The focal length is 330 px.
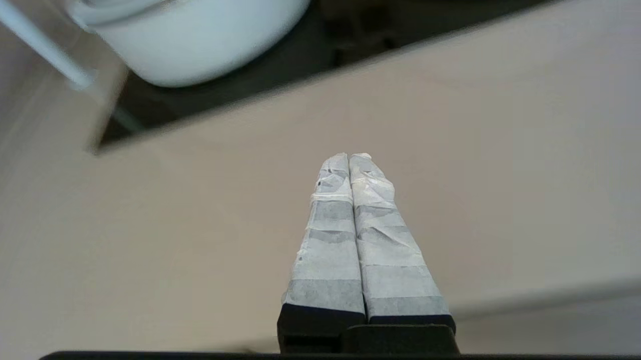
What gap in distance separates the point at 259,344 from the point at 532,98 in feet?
0.98

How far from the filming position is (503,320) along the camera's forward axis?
8.13 inches

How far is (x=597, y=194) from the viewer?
222 millimetres

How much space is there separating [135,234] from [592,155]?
413mm

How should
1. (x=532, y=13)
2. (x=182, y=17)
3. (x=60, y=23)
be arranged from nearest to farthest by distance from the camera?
(x=532, y=13), (x=182, y=17), (x=60, y=23)

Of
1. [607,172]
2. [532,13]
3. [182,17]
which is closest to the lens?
[607,172]

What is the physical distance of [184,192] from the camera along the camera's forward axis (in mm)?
353

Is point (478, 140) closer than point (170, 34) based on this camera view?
Yes

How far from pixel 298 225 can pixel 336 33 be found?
26.3cm

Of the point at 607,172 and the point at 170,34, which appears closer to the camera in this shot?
the point at 607,172

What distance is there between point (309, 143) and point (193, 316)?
18.9cm

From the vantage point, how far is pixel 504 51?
1.030 feet

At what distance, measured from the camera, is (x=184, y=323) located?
0.890 ft

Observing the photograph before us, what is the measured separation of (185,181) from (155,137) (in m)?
0.10

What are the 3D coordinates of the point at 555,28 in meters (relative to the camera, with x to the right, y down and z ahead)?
(0.224, -0.148, 0.307)

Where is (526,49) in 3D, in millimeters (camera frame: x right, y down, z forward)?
(195, -128, 306)

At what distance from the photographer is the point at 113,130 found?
1.517 ft

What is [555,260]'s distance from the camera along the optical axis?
210mm

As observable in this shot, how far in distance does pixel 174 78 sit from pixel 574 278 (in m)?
0.48

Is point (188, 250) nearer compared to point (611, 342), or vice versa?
point (611, 342)

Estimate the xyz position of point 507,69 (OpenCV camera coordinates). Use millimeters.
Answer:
(174, -108, 302)

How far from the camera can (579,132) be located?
9.79 inches

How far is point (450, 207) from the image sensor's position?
252 mm
